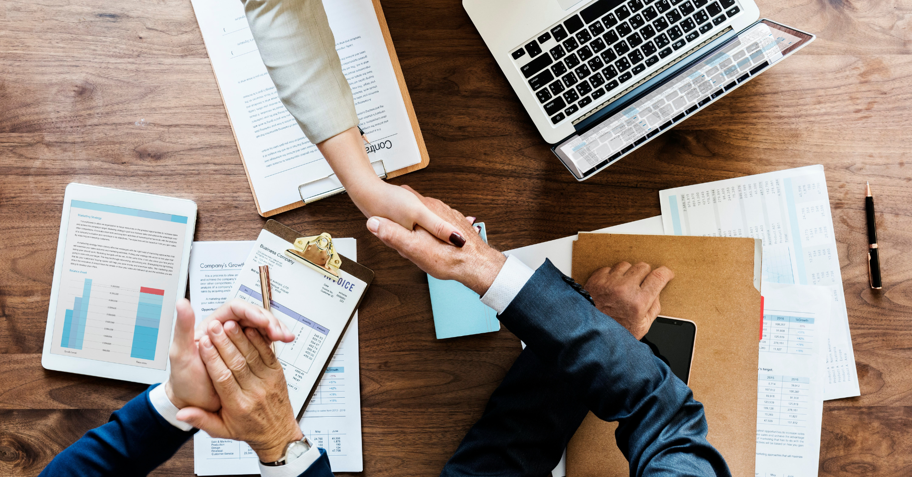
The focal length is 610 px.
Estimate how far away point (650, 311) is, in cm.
76.6
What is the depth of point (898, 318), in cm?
80.0
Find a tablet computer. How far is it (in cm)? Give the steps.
Location: (118, 282)
Edge pixels: (99, 375), (134, 192)
Apparent size = √((134 − 99)² + (375 − 192)²) = 186 px
Physical size ≈ 23.8 cm
Depth = focal length × physical size ÷ apparent size = 610 × 23.8 ÷ 186 = 78.1 cm
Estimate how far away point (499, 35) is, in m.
0.75
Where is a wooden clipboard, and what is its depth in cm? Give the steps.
Location: (346, 268)
Edge pixels: (299, 419), (301, 233)
Apparent size = √((301 − 299)² + (419 − 233)²) = 186 px
Physical size ≈ 23.8 cm
Depth = focal length × physical size ÷ apparent size = 610 × 23.8 ÷ 186 = 78.1 cm
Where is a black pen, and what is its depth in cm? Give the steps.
Location: (872, 244)
Edge pixels: (868, 182), (876, 289)
Apparent size = √((876 − 868)² + (289 − 182)²) = 107 px
Physical size ≈ 13.9 cm
Depth = focal length × physical size ÷ apparent size = 610 × 13.9 ÷ 107 = 79.2 cm
